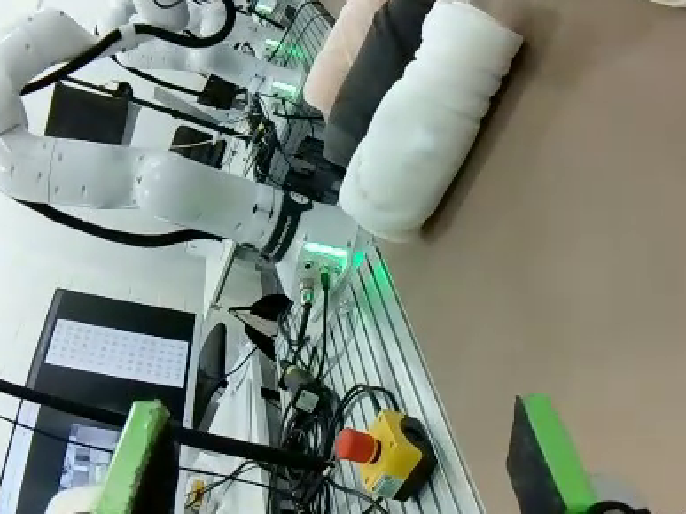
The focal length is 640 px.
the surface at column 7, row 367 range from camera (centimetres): 313.1
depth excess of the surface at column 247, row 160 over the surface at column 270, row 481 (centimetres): 155.4
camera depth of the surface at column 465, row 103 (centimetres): 49.5
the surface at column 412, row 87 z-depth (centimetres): 51.3
